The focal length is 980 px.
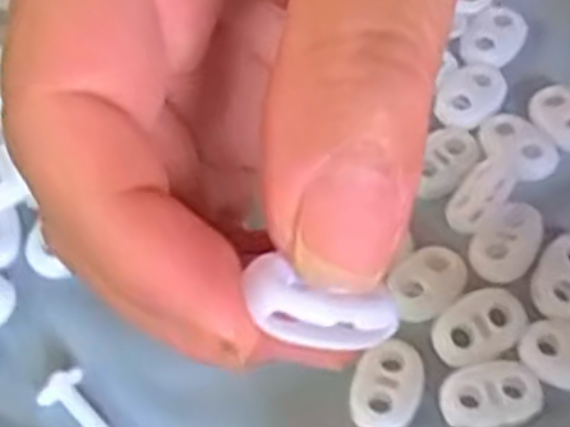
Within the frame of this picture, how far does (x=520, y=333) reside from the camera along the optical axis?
0.22m

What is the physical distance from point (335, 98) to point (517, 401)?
0.11 meters

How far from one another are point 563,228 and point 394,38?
12.7 cm

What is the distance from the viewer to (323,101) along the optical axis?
4.96 inches

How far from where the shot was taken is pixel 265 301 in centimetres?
12.5

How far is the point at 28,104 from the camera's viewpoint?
12.5 cm

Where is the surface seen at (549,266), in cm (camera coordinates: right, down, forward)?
(6.3, 1.3, 23.2)

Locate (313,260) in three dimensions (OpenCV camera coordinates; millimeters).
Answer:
(4, 6, 125)

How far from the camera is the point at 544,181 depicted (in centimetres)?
24.5

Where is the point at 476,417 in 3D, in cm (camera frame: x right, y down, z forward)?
(4.2, 4.4, 21.4)

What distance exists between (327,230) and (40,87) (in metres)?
0.04

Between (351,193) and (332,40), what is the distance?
2.0 cm

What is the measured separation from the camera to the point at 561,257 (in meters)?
0.23

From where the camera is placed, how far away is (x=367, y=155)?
0.13m

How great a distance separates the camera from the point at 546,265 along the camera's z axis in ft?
0.76

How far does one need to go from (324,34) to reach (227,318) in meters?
0.04

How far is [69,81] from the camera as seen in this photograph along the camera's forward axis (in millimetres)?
125
